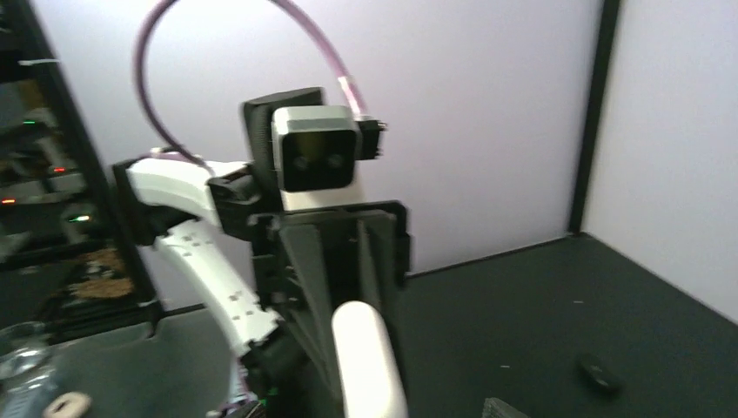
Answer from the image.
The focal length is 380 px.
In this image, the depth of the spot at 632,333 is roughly 63 cm.
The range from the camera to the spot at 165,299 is 78 cm.
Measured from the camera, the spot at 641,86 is 73 cm away.
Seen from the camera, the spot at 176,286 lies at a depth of 78 cm.
